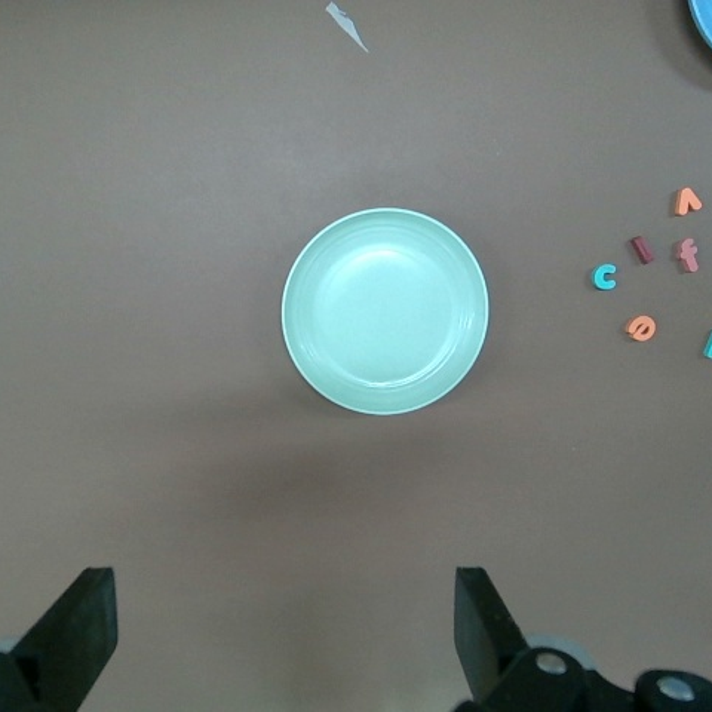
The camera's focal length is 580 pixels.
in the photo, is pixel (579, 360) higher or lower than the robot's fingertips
higher
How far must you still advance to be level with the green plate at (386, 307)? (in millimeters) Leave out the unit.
410
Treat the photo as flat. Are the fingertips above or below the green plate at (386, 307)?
below
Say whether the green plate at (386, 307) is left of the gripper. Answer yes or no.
no
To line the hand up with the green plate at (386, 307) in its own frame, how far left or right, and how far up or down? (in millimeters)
right by 71; up by 80
